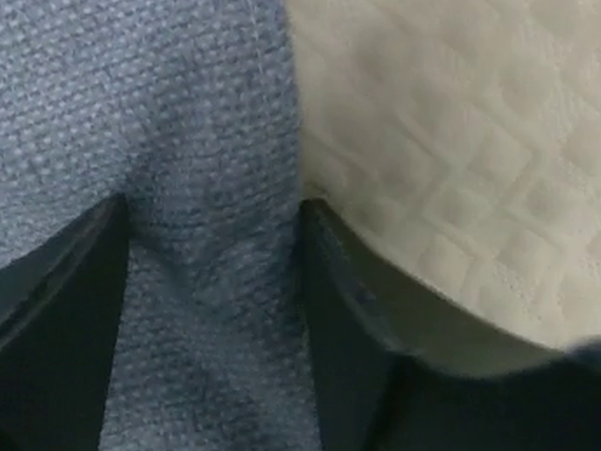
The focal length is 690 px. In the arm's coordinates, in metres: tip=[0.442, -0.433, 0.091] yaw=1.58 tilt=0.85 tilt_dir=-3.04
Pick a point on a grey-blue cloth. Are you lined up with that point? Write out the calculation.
Grey-blue cloth: pixel (40, 33)
Going straight down, the gripper lands at: (217, 212)
Error right in the image ≈ -0.034 m
Error up in the image ≈ 0.037 m
Image right, in the arm's axes = (cos(yaw), sin(yaw)) = (cos(1.58), sin(1.58)) = (-0.009, 1.000)
Image up, in the arm's axes = (-sin(yaw), cos(yaw)) = (-1.000, -0.009)
Move = error right × image right + error up × image up = -0.034 × (-0.009, 1.000) + 0.037 × (-1.000, -0.009) = (-0.037, -0.034) m
New position = tip + move = (0.442, -0.433) + (-0.037, -0.034) = (0.405, -0.467) m
Distance to move = √((-0.037)² + (-0.034)²) = 0.050 m
Lined up (within 0.02 m)? 0.050 ≥ 0.02, so no
